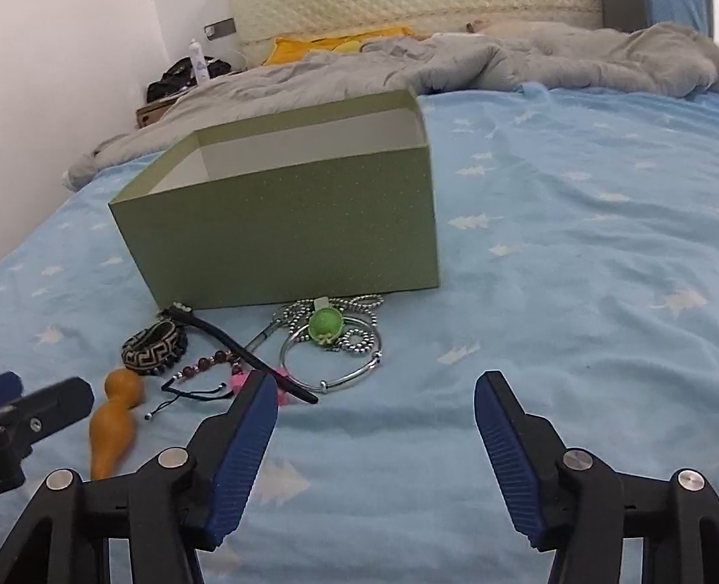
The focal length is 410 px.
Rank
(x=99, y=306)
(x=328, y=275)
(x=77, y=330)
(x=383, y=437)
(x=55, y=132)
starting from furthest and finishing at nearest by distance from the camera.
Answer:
(x=55, y=132) > (x=99, y=306) > (x=77, y=330) > (x=328, y=275) > (x=383, y=437)

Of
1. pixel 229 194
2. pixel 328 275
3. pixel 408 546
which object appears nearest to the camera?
pixel 408 546

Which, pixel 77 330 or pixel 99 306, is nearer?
pixel 77 330

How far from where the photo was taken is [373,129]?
0.383m

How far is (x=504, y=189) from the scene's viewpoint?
0.389 meters

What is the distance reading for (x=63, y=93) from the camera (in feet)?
3.553

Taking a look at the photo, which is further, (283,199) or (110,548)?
(283,199)

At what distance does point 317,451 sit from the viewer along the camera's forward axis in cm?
19.7

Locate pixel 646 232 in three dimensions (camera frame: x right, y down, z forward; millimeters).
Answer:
(253, -50, 294)

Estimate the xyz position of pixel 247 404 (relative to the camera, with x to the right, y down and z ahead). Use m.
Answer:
(-0.027, 0.028, 0.096)

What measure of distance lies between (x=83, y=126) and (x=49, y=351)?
1379mm

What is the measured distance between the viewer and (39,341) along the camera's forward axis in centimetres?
32.0

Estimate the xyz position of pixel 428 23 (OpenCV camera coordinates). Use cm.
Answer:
(29.5, -117.0, 149.1)

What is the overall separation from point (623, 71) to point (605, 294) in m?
0.671

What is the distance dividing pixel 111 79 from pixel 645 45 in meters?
1.896

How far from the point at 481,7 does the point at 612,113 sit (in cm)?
129.7

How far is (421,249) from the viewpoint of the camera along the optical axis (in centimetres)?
27.3

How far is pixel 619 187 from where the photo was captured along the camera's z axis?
362mm

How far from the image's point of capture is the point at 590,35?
0.919 m

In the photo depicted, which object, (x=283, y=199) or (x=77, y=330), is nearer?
(x=283, y=199)

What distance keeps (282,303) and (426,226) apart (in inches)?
4.90

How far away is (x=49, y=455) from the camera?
0.688ft

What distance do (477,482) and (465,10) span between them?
186.9 cm
